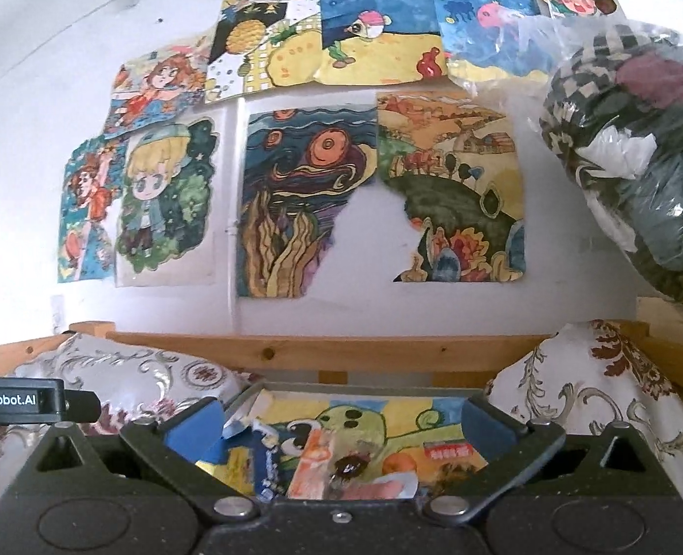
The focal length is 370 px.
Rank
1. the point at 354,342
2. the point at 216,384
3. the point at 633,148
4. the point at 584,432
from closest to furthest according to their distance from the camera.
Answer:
1. the point at 584,432
2. the point at 633,148
3. the point at 216,384
4. the point at 354,342

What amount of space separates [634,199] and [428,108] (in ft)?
1.336

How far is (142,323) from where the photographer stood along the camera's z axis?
0.698m

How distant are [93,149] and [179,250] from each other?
0.421 m

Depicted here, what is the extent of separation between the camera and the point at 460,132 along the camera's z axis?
0.615m

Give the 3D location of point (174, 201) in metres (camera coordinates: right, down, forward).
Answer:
(-0.342, -0.162, 0.694)

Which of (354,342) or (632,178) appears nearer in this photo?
(632,178)

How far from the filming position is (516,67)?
0.596 m

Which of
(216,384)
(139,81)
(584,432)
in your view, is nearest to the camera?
(584,432)

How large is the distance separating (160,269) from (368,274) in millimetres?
422

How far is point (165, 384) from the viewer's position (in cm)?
46.6

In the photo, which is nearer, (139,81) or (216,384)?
(216,384)

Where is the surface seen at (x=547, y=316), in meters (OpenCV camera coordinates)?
(0.370, 0.064, 0.583)

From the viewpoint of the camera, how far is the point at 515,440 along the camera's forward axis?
8.2 centimetres

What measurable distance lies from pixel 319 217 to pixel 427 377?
330mm

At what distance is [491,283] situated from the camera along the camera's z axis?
1.975 ft

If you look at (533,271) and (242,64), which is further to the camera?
(242,64)

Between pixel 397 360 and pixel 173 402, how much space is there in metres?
0.338

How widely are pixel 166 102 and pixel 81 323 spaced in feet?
1.710

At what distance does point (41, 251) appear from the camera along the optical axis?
76.8 cm

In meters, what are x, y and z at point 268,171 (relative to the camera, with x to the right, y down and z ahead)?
(-0.136, -0.201, 0.665)

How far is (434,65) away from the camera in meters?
0.603

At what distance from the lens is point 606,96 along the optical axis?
1.010 feet
